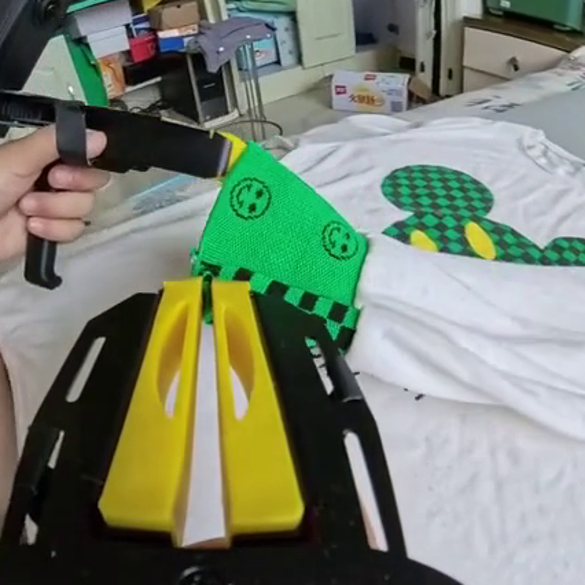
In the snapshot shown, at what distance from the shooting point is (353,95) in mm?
1848

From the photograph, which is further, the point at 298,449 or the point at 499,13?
the point at 499,13

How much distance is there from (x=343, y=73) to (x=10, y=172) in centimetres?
201.8

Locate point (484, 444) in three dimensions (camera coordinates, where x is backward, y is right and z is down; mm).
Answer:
(-210, 117, 87)

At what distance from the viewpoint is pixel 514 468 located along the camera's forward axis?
197mm

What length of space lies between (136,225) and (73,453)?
356mm

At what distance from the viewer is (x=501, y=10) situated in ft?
4.678

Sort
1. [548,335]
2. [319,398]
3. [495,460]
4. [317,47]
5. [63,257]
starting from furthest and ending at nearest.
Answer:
1. [317,47]
2. [63,257]
3. [548,335]
4. [495,460]
5. [319,398]

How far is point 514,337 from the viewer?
0.834 ft

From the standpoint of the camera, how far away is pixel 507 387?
23.1cm

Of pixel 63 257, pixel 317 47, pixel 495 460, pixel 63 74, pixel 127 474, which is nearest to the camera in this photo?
pixel 127 474

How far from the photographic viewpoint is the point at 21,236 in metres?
0.197

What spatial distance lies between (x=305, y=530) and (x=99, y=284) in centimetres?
30.9

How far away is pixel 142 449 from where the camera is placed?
0.212ft

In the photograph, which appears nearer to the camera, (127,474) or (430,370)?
(127,474)

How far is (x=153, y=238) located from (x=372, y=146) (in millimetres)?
314

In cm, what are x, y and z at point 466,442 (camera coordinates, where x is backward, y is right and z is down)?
(-21.1, 10.5, 8.6)

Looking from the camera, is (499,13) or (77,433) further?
(499,13)

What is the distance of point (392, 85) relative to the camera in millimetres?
1760

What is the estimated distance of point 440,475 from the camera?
198 millimetres

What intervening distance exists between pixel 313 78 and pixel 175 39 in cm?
89.5

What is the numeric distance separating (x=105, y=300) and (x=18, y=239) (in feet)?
0.367

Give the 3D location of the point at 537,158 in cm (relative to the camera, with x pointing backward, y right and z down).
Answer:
(-46.0, 33.9, -17.2)
